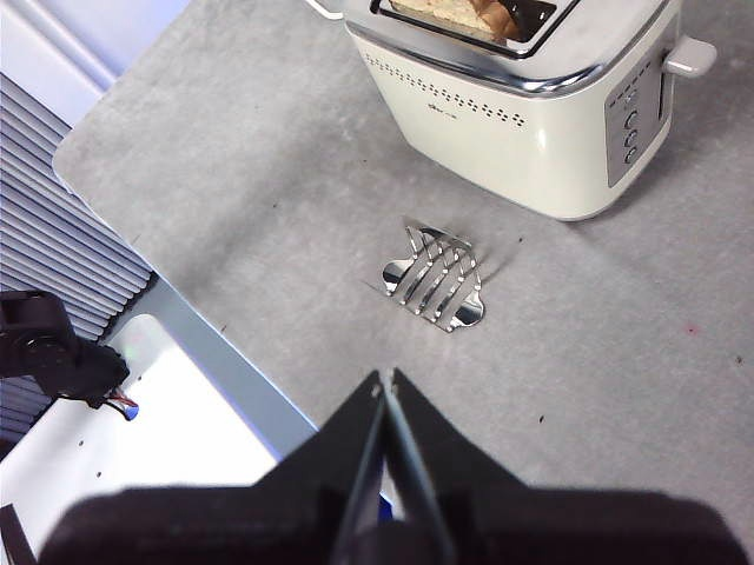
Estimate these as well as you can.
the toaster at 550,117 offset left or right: Right 10.7 cm
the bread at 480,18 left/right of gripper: Right
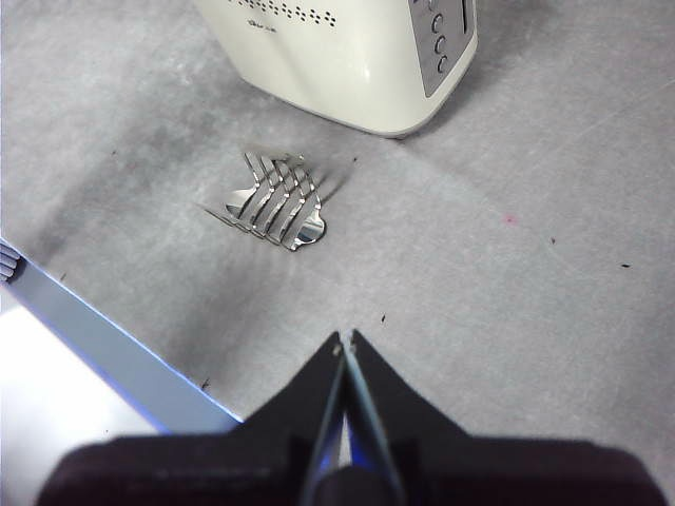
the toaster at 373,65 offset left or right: Right 2.1 cm
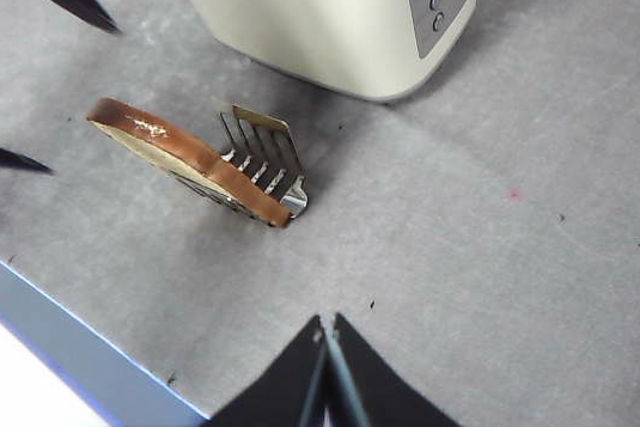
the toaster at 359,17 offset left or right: Right 2.1 cm
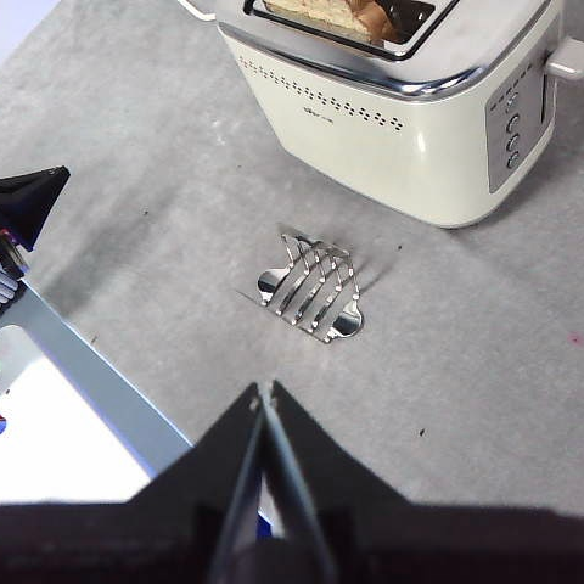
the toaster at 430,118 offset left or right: Right 10.3 cm
